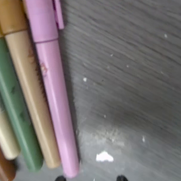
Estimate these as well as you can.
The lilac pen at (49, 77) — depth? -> Somewhere near 110 millimetres.
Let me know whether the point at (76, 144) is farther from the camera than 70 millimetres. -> yes
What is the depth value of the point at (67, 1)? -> I'd estimate 106 millimetres.
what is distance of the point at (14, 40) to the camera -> 105 millimetres from the camera.
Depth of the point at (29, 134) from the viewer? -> The depth is 125 millimetres.
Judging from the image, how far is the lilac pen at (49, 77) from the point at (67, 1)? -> About 40 millimetres.
